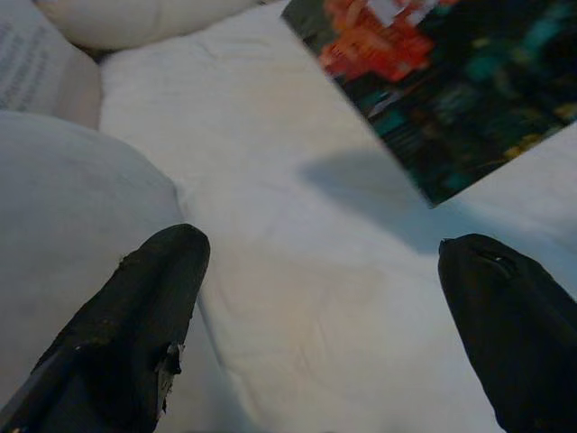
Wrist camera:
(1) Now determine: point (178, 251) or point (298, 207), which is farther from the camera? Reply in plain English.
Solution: Of point (178, 251) and point (298, 207), the one farther from the camera is point (298, 207).
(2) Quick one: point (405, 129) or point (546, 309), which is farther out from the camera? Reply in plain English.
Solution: Of the pair point (546, 309) and point (405, 129), the one farther out is point (405, 129).
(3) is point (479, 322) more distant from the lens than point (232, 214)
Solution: no
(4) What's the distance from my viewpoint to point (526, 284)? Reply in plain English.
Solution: Point (526, 284) has a depth from the camera of 0.072m.
